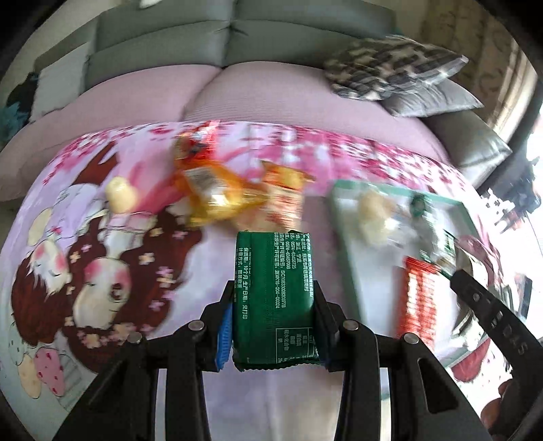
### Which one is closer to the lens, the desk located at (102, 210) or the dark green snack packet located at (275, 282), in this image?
The dark green snack packet

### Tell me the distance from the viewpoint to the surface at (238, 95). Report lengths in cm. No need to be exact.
39 cm

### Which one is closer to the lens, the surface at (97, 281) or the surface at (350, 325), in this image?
The surface at (350, 325)

